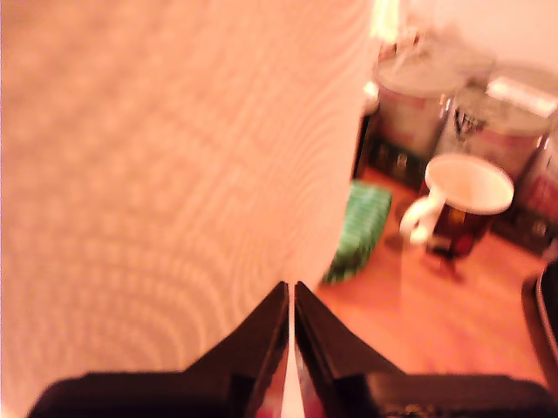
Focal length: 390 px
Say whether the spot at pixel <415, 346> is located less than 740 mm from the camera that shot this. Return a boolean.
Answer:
true
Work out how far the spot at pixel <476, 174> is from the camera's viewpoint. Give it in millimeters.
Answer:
about 404 mm
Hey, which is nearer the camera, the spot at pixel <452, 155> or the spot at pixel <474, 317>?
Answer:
the spot at pixel <474, 317>
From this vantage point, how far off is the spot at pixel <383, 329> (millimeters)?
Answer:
about 349 mm
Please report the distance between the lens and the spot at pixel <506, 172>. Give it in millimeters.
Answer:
about 418 mm
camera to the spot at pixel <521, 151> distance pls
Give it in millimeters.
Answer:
about 399 mm
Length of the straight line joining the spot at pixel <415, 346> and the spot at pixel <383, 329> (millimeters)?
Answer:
about 29 mm
